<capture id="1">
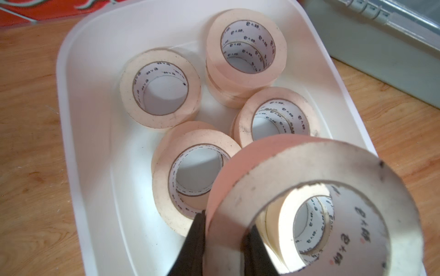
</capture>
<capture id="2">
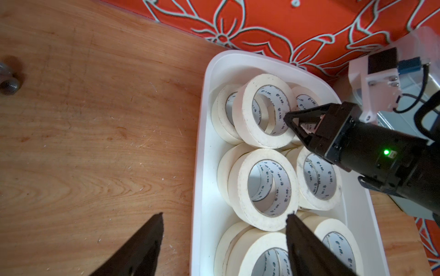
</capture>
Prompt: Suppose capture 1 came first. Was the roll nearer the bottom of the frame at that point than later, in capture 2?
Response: no

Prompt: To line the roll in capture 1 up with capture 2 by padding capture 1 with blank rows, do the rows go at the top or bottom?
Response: top

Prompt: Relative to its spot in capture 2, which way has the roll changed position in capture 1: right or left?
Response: left

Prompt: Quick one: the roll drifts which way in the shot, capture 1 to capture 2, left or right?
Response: right

